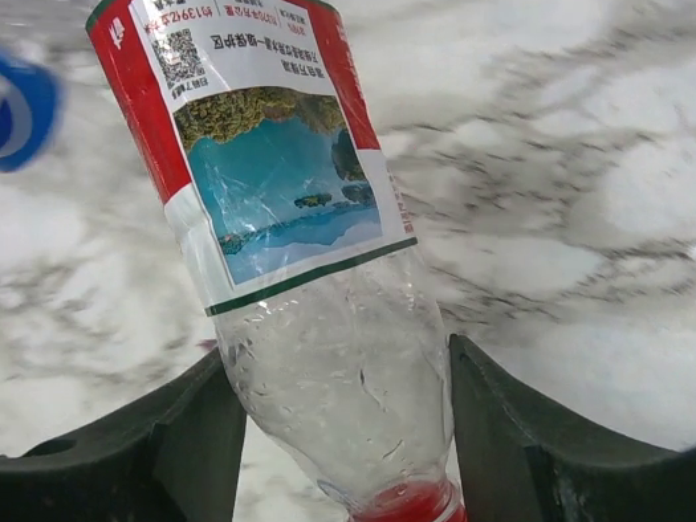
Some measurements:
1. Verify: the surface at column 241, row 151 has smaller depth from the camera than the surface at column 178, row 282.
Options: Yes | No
Yes
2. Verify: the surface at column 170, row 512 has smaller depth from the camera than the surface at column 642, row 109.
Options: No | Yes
Yes
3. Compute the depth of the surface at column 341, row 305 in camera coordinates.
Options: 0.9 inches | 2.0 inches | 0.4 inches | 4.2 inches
4.2 inches
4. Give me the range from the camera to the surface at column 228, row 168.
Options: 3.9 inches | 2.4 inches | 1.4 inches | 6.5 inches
3.9 inches
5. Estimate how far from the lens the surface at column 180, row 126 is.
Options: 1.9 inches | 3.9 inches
3.9 inches
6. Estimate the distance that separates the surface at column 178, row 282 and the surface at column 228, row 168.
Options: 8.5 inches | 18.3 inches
8.5 inches
